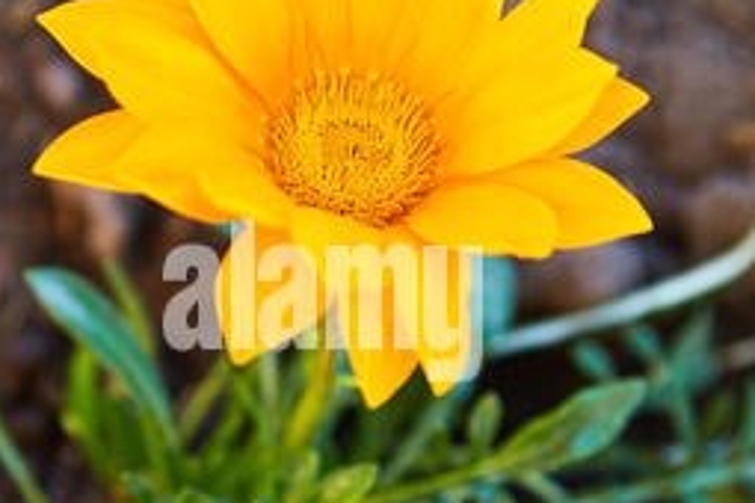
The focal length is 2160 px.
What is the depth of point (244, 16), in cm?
27.1
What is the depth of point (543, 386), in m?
0.383
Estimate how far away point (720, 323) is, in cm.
39.3
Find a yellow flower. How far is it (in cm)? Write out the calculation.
Position in the image: (344, 87)
Edges: (66, 4), (646, 217)
Size in the image = √((646 − 66)² + (217 − 4)²) = 618 px
True size ≈ 7.7 cm
Distance = focal length × true size / size in the image = 2160 × 7.7 / 618 = 26.9 cm
